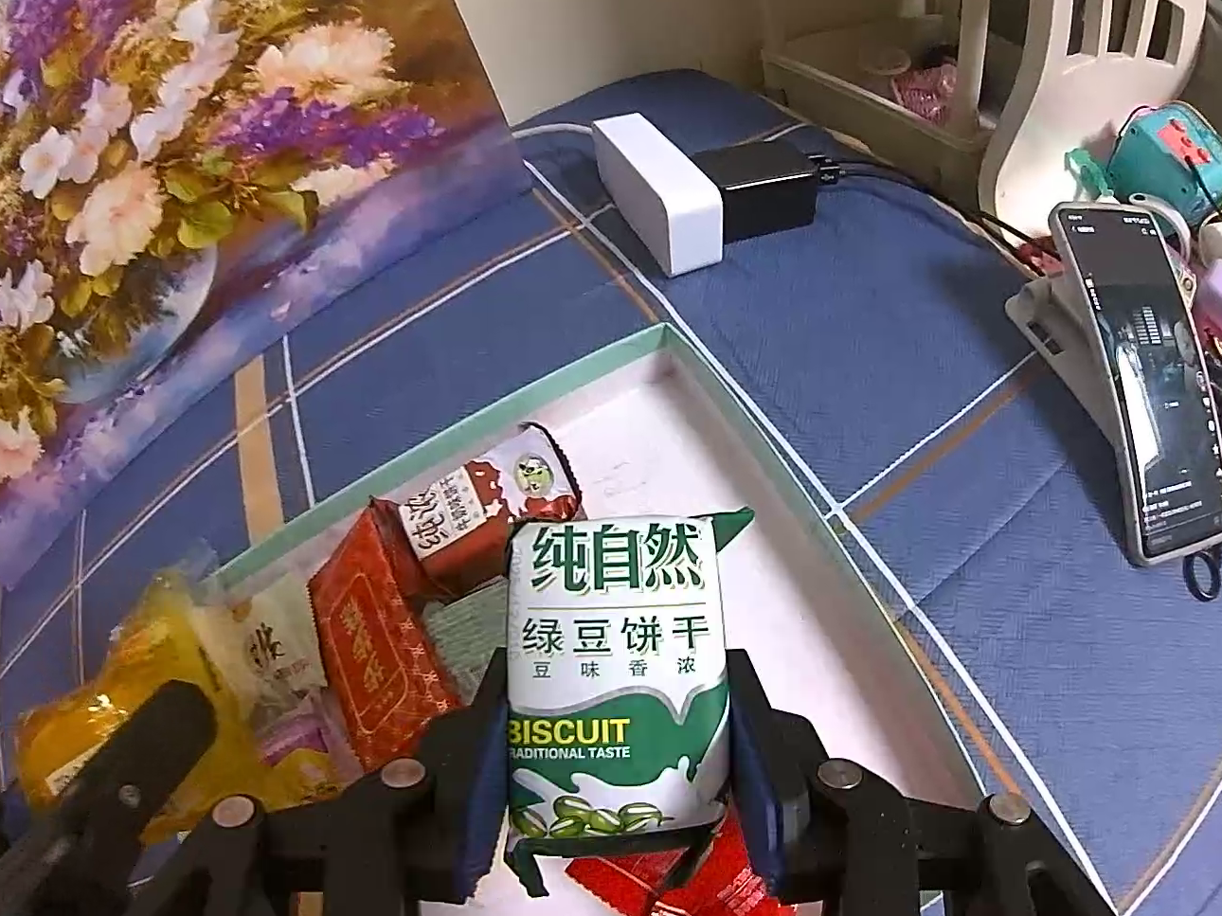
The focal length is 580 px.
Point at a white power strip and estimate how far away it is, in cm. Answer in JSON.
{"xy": [674, 207], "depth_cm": 24.4}
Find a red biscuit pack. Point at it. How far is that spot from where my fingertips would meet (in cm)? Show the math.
Where the fingertips would meet: at (617, 669), depth ≈ 12.9 cm
Red biscuit pack: at (448, 537), depth ≈ 21.3 cm
Forward = object depth − fingertip depth = 21.3 − 12.9 = 8.4 cm
Right of the fingertips ≈ -6.3 cm
Down from the fingertips ≈ -2.6 cm
Total distance = √(forward² + right² + down²) = √(8.4² + (-6.3)² + (-2.6)²) = 10.8 cm
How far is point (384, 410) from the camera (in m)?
0.286
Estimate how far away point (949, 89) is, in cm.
36.2
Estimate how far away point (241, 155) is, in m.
0.244
